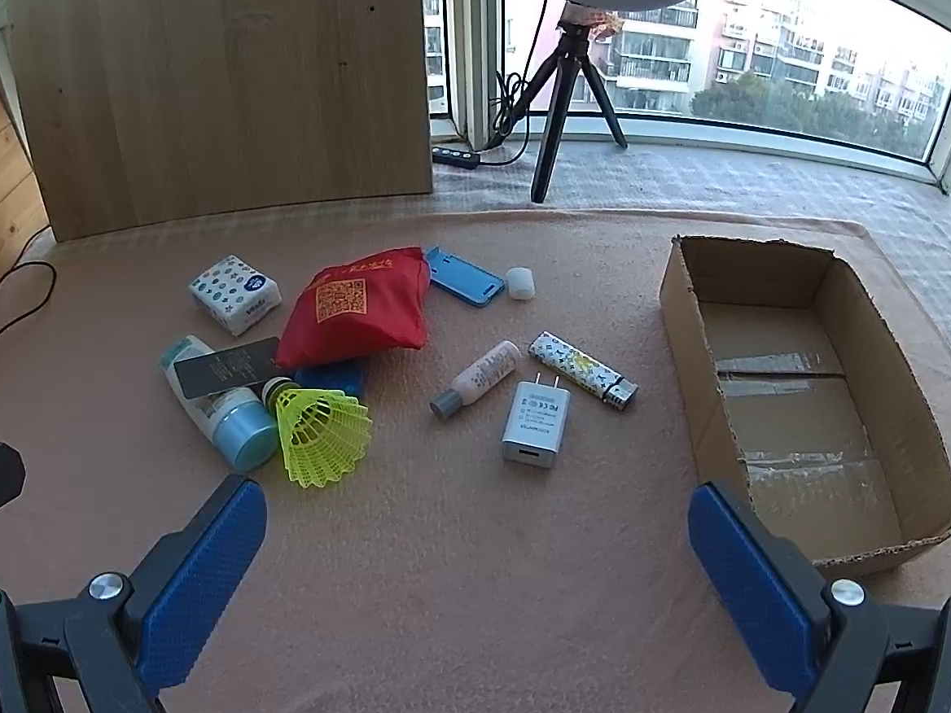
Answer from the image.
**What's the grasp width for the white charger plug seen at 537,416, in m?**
Approx. 0.034 meters

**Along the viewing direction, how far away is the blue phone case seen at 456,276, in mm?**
Approx. 425 millimeters

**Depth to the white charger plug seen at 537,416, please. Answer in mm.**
Approx. 305 millimeters

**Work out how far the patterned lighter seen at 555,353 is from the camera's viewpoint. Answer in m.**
Approx. 0.357 meters

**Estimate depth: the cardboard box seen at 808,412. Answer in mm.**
Approx. 315 millimeters

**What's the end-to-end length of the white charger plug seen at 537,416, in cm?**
Approx. 5.1 centimeters

